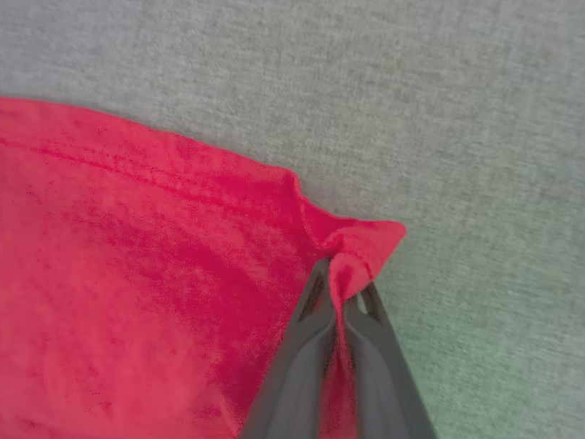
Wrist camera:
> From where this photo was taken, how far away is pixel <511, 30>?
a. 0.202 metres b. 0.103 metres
b
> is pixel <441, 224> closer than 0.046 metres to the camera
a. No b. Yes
a
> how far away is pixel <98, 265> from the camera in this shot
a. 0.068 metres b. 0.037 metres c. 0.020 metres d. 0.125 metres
d
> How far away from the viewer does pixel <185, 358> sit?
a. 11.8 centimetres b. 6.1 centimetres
a
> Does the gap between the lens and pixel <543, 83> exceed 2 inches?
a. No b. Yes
b
